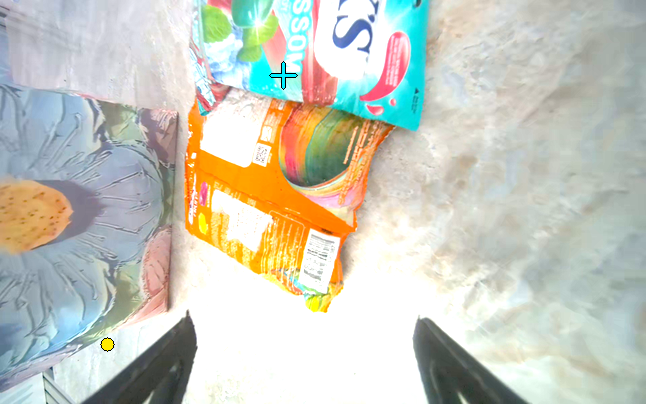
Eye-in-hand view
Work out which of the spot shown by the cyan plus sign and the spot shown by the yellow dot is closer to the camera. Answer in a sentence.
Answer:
I'd say the spot shown by the cyan plus sign.
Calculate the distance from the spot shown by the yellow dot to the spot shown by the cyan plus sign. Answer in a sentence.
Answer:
They're about 451mm apart.
